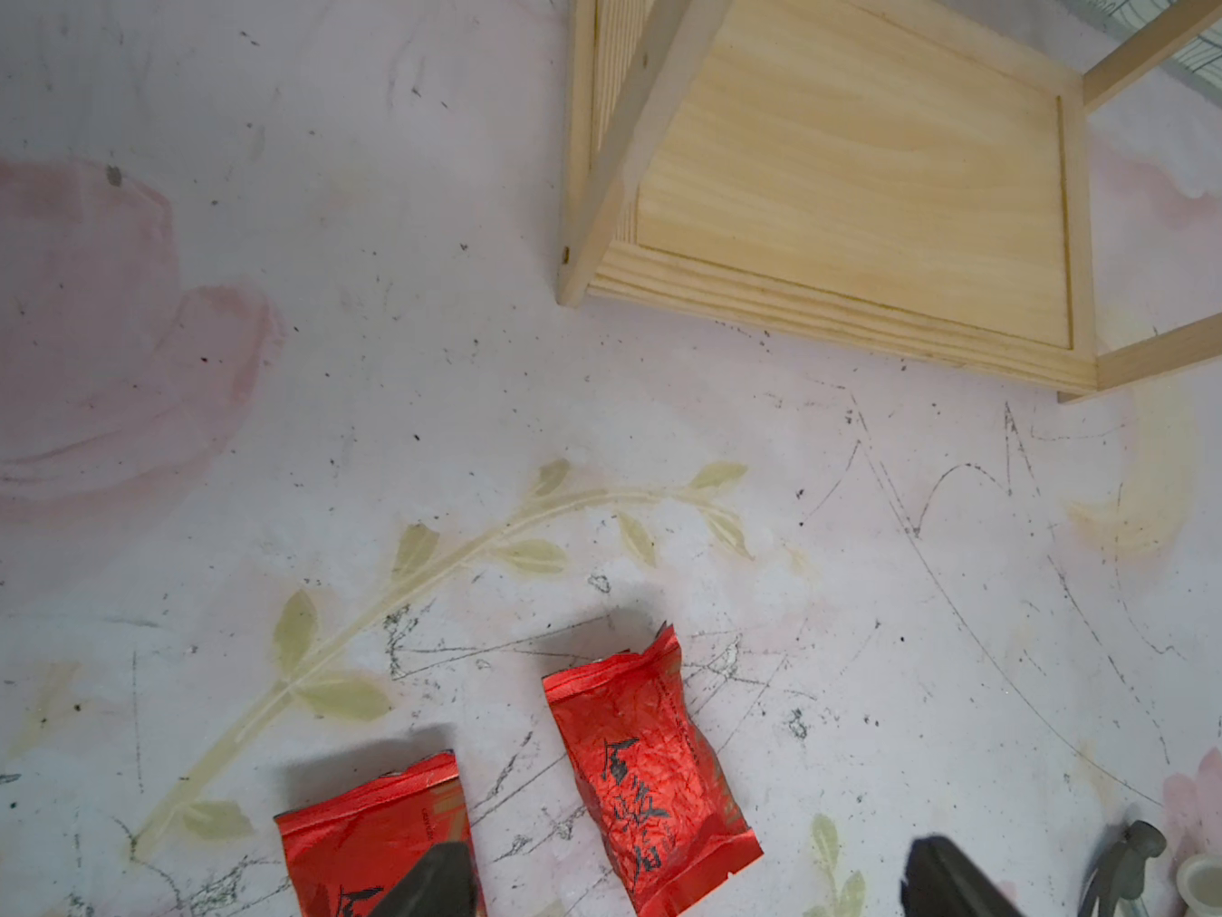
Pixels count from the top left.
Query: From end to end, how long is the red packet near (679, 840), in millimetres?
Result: Estimated 93 millimetres.
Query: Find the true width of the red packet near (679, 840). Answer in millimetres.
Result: 49 millimetres, roughly.
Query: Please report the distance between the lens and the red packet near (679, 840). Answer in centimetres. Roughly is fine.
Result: Looks like 23 centimetres.
